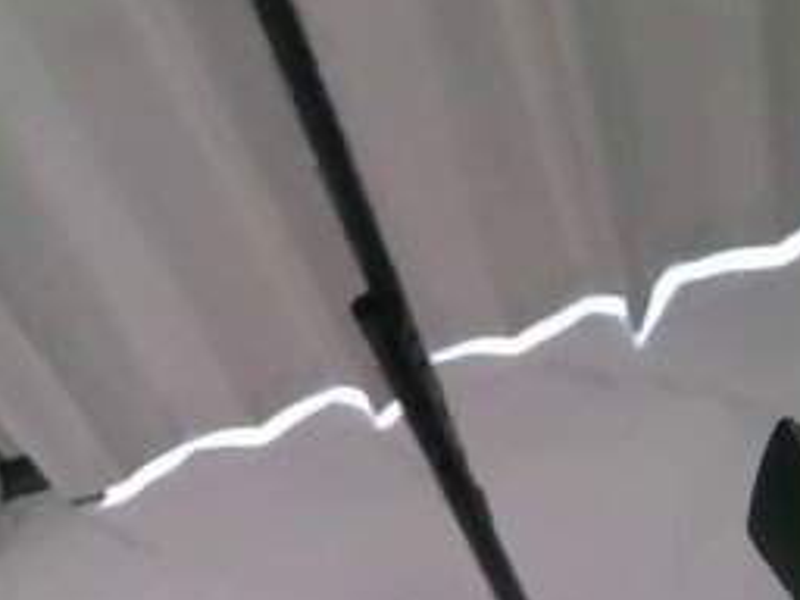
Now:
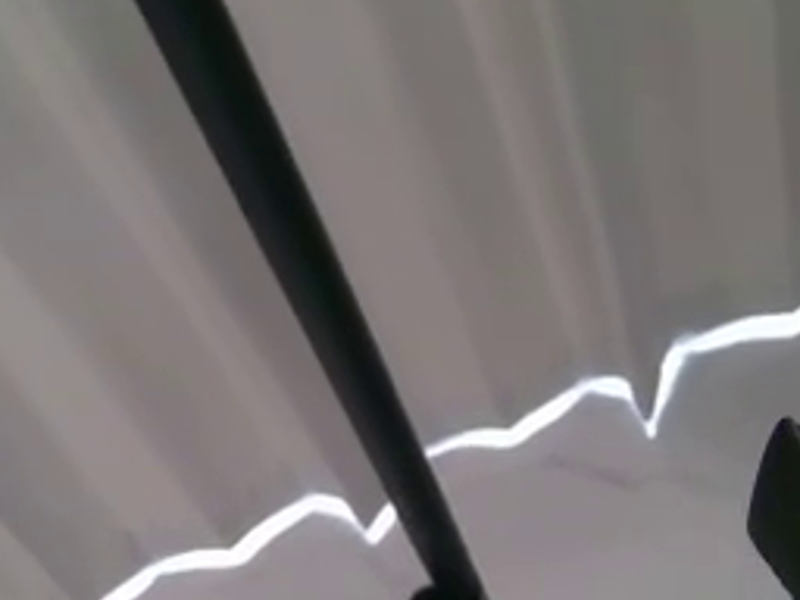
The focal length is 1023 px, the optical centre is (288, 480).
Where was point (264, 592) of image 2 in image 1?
[286, 467]
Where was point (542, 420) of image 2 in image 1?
[544, 332]
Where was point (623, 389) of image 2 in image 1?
[618, 306]
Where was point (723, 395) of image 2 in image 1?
[710, 317]
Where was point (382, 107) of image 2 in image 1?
[410, 28]
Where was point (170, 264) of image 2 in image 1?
[222, 156]
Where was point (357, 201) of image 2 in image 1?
[386, 112]
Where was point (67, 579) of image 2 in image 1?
[116, 447]
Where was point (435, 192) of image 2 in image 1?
[454, 109]
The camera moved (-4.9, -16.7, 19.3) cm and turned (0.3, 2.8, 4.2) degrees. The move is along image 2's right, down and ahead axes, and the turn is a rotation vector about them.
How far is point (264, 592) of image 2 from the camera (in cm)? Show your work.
Same point in image 1: (286, 467)
Lens distortion: small
With the camera's turn undone = (286, 467) rotated by (-0.3, -2.8, -4.2) degrees = (235, 474)
Parallax in y = 474 - 592 = -118 px
Pixels from centre = 474 - 480 = -6 px
Depth = (focal length · move down - pixels from centre · move ahead) / parallax = (1023 · (-16.7) - (-6) · 19.3) / (-118) = (-17084.1 - (-115.8)) / (-118) = -16968.3 / (-118) = 143.8 cm
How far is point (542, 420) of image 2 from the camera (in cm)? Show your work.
Same point in image 1: (544, 332)
Lens distortion: small
With the camera's turn undone = (544, 332) rotated by (-0.3, -2.8, -4.2) degrees = (480, 323)
Parallax in y = 323 - 420 = -97 px
Pixels from centre = 323 - 480 = -157 px
Depth = (focal length · move down - pixels from centre · move ahead) / parallax = (1023 · (-16.7) - (-157) · 19.3) / (-97) = (-17084.1 - (-3030.1)) / (-97) = -14054 / (-97) = 144.9 cm
